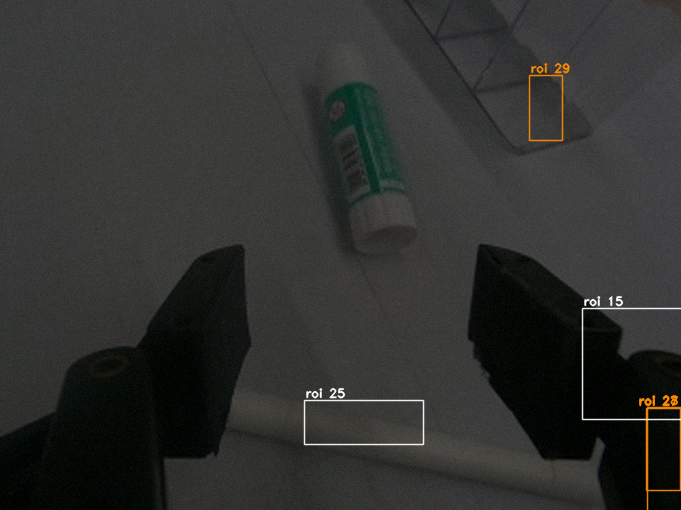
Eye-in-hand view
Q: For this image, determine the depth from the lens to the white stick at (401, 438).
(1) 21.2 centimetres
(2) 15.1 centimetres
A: 2
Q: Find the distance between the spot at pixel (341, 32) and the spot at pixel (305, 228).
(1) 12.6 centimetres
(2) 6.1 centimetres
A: 1
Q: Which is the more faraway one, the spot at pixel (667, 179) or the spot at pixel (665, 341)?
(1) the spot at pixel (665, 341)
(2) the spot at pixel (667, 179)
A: 2
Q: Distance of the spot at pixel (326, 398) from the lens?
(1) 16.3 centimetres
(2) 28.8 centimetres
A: 1
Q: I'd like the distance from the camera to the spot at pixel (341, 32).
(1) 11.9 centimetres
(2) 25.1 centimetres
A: 2
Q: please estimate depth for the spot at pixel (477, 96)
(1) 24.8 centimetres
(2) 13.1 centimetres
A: 1
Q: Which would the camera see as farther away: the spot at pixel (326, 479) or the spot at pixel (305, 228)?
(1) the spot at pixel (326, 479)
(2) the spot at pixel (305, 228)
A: 2
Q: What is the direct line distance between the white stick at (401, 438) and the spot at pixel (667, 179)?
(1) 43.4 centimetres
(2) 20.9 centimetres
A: 2
